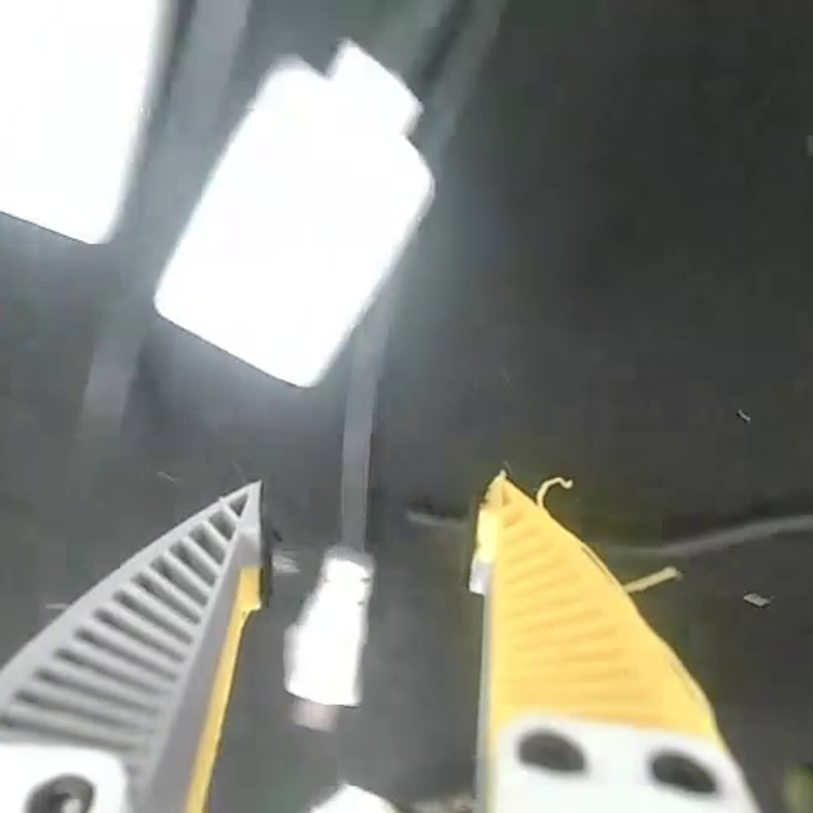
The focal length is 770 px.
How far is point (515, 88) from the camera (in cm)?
14.1
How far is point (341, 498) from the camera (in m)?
0.187
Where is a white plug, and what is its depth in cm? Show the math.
Pixel: (295, 219)
Opposite edges: (230, 352), (386, 69)
Span in pixels = sqrt((386 - 230)^2 + (352 - 69)^2) = 323 px
Real span ≈ 5.7 cm
Distance from the camera = focal length * real span / span in pixels = 770 * 5.7 / 323 = 13.6 cm
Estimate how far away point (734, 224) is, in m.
0.157
